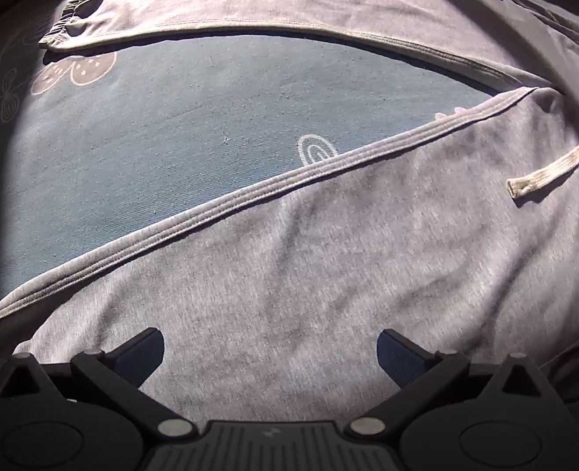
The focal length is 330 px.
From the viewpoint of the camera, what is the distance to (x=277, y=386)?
194mm

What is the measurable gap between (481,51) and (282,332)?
36.8cm

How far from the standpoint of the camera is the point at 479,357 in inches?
7.62

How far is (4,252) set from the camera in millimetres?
229

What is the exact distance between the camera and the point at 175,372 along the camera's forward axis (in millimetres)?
196

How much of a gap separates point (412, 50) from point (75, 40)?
1.388ft

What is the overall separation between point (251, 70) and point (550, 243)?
0.309 meters

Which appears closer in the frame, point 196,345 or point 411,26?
point 196,345

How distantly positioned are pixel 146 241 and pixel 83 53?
298mm

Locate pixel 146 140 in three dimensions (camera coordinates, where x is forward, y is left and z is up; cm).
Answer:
(25.6, 12.2, 8.3)

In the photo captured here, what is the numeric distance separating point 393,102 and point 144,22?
31.1 cm

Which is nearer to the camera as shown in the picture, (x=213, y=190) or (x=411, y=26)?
(x=213, y=190)

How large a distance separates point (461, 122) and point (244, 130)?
191mm

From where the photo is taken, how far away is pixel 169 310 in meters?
0.208

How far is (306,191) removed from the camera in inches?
8.99

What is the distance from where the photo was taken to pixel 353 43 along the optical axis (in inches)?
11.37

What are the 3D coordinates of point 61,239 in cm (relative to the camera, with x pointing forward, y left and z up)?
(23.0, 19.2, -0.1)

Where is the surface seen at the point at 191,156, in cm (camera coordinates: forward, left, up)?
(24.7, 7.7, 6.3)

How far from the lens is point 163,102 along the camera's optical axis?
10.60 inches

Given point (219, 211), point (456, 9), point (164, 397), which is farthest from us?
point (456, 9)

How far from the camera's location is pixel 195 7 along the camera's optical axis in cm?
31.8

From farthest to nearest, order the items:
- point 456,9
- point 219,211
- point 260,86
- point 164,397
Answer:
point 456,9 → point 260,86 → point 219,211 → point 164,397
